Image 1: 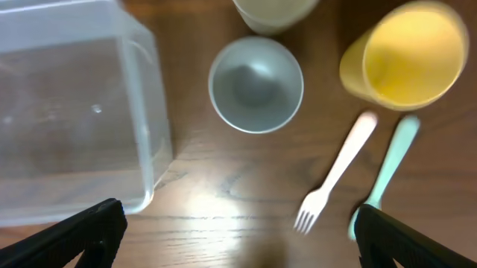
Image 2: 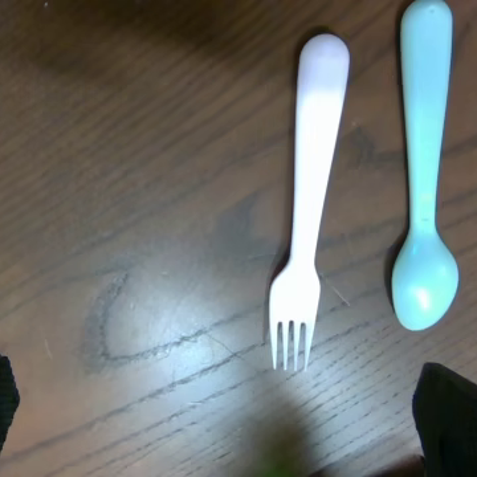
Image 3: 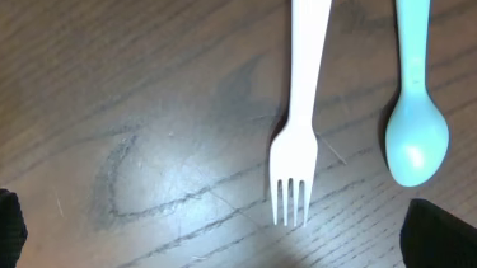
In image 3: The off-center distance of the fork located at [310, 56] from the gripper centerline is 51 mm to the right.
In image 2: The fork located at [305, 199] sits 129 mm from the gripper's fingertips.
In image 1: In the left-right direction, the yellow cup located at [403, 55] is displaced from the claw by 161 mm to the right.
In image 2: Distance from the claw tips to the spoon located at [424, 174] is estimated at 162 mm.
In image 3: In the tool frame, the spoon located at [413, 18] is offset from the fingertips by 102 mm to the right, 14 mm up and 126 mm forward.
